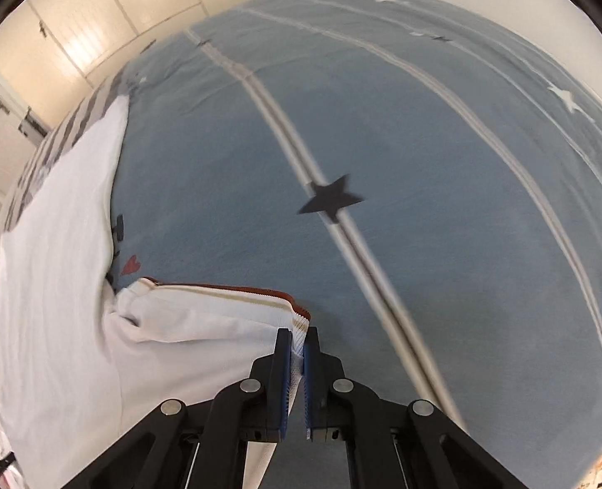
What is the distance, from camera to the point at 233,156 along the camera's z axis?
0.985 feet

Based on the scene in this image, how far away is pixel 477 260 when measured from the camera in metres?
0.19

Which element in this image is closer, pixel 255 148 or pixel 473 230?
pixel 473 230

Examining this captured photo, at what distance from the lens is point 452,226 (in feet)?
0.69

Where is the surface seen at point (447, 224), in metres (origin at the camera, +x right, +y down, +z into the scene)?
(0.137, -0.021, 0.212)

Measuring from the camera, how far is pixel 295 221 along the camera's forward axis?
247mm

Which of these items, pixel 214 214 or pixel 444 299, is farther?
pixel 214 214

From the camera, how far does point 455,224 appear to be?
0.689ft

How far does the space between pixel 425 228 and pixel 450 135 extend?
0.445 feet

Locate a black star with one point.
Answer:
[332,198]

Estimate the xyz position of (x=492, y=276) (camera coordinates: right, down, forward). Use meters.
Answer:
(0.174, 0.025, 0.185)

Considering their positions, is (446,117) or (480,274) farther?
(446,117)

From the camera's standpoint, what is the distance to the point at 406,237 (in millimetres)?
216

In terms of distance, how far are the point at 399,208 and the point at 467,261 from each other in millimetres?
80

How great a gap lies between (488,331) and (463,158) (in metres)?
0.18

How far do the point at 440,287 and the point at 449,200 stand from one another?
0.288 ft

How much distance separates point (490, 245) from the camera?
0.20 meters

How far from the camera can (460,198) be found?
0.715 feet
